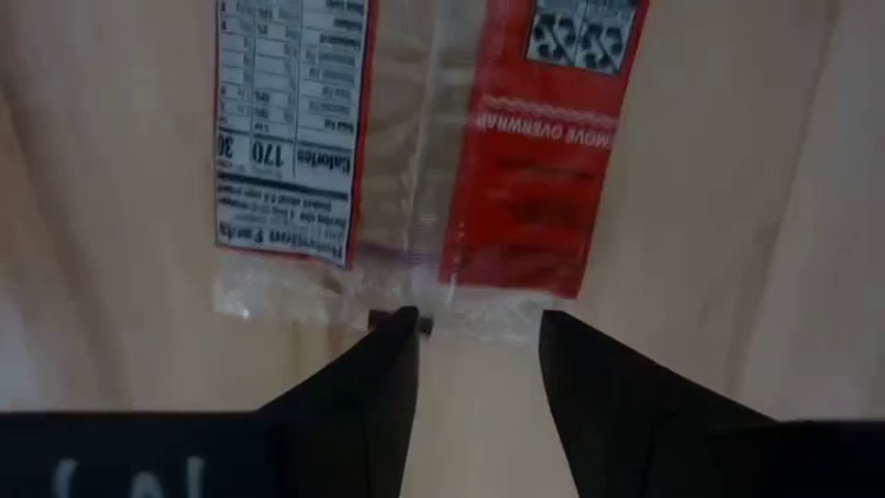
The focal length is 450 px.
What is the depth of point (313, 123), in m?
0.110
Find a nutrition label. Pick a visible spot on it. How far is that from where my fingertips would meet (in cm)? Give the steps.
Where the fingertips would meet: at (487, 331), depth ≈ 11.0 cm
Nutrition label: at (293, 42), depth ≈ 10.4 cm
Ahead = object depth - fingertip depth = 10.4 - 11.0 = -0.6 cm
Right of the fingertips ≈ -4.6 cm
Down from the fingertips ≈ -6.9 cm
Distance = √(ahead² + right² + down²) = √((-0.6)² + (-4.6)² + (-6.9)²) = 8.3 cm
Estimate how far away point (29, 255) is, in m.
0.125
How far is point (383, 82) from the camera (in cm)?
10.9
